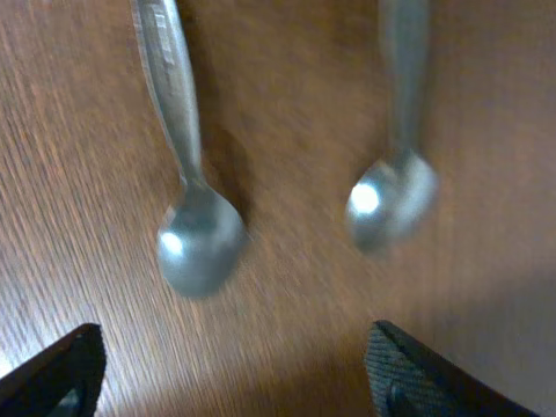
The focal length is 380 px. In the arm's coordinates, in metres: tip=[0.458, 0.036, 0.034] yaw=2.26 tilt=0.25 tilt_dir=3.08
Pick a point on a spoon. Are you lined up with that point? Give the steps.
Spoon: at (203, 235)
Going straight down, the gripper lands at: (215, 272)
Error right in the picture ≈ -0.004 m
Error up in the picture ≈ 0.015 m
Picture right, in the arm's axes = (cos(yaw), sin(yaw)) = (cos(2.26), sin(2.26)) = (-0.636, 0.772)
Picture up, in the arm's axes = (-sin(yaw), cos(yaw)) = (-0.772, -0.636)
Move = error right · picture right + error up · picture up = -0.004 · (-0.636, 0.772) + 0.015 · (-0.772, -0.636) = (-0.009, -0.013) m
Target = tip + move = (0.458, 0.036) + (-0.009, -0.013) = (0.449, 0.023) m
Length of the move = √((-0.009)² + (-0.013)²) = 0.016 m
Lined up (within 0.02 m)? 0.016 < 0.02, so yes
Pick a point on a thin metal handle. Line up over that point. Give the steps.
Thin metal handle: at (163, 51)
Going straight down, the gripper lands at: (215, 272)
Error right in the picture ≈ -0.016 m
Error up in the picture ≈ 0.074 m
Picture right, in the arm's axes = (cos(yaw), sin(yaw)) = (cos(2.26), sin(2.26)) = (-0.636, 0.772)
Picture up, in the arm's axes = (-sin(yaw), cos(yaw)) = (-0.772, -0.636)
Move = error right · picture right + error up · picture up = -0.016 · (-0.636, 0.772) + 0.074 · (-0.772, -0.636) = (-0.047, -0.059) m
Target = tip + move = (0.458, 0.036) + (-0.047, -0.059) = (0.411, -0.023) m
Length of the move = √((-0.047)² + (-0.059)²) = 0.075 m
Already lined up (within 0.02 m)? 0.075 ≥ 0.02, so no
